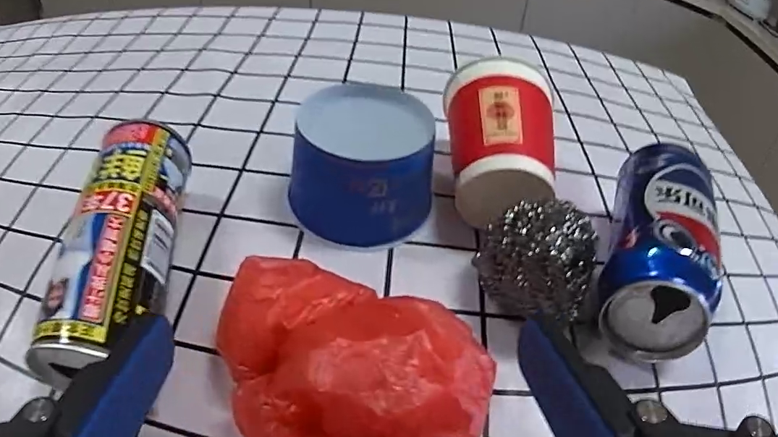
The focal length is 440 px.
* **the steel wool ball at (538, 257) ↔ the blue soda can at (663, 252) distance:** 5.5 centimetres
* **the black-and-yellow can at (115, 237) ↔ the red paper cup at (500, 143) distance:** 17.4 centimetres
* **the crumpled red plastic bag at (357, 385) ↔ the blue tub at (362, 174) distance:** 10.1 centimetres
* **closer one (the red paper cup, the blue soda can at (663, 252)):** the blue soda can
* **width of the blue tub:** 6.9 centimetres
